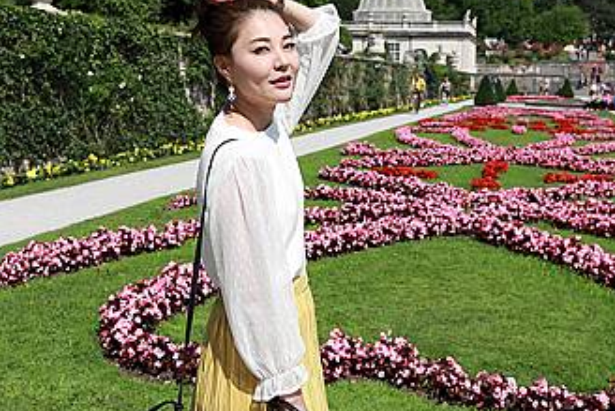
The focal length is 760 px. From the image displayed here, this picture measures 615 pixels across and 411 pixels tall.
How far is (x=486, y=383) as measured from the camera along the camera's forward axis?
3.74m

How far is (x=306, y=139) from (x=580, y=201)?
9.41 metres

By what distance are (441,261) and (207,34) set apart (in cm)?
475

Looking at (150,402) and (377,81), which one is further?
(377,81)

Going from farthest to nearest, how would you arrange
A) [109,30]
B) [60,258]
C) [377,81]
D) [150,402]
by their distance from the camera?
[377,81] > [109,30] > [60,258] > [150,402]

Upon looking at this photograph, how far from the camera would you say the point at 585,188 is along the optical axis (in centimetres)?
951

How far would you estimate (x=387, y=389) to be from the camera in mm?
3964

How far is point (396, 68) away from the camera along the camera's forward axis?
34564mm

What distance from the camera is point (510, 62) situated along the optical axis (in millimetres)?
69534

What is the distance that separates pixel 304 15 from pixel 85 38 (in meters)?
11.0

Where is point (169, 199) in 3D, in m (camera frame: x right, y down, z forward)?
(-1.71, -0.08, 9.54)

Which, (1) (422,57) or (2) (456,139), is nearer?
(2) (456,139)

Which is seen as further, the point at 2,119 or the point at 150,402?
the point at 2,119

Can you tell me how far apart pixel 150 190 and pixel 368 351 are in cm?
683

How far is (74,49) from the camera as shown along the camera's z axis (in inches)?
479

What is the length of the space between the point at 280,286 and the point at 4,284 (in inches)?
188

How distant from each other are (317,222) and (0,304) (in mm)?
3380

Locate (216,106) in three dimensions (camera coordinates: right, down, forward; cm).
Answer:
(-207, -229, 1739)

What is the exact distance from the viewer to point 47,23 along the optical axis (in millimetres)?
11686

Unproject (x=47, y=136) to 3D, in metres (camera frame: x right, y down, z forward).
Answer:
(-4.02, -1.09, 11.97)

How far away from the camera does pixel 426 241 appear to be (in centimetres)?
712

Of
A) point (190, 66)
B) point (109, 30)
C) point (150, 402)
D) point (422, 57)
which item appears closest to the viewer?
point (150, 402)

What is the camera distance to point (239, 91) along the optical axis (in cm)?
195
